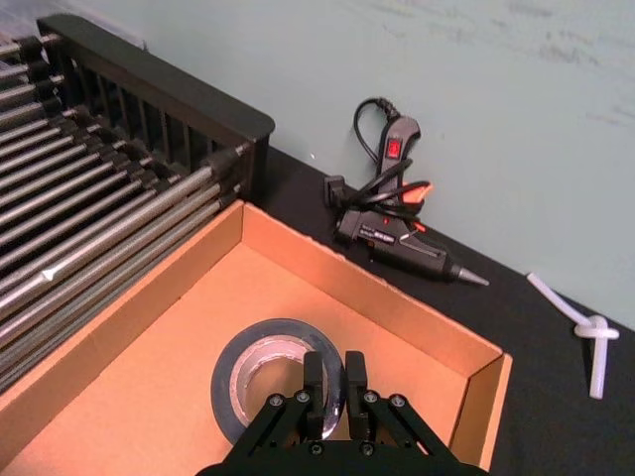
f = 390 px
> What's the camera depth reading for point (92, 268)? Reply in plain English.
19 centimetres or so.
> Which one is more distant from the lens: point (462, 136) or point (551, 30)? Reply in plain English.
The farther one is point (462, 136).
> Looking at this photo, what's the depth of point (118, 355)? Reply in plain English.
Its depth is about 23 centimetres.
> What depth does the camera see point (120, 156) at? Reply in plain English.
That's 32 centimetres.
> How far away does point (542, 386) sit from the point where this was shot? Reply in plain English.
It's 27 centimetres away.
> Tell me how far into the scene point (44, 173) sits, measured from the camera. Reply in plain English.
Roughly 30 centimetres.
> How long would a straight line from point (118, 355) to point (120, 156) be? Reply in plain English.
Around 17 centimetres.
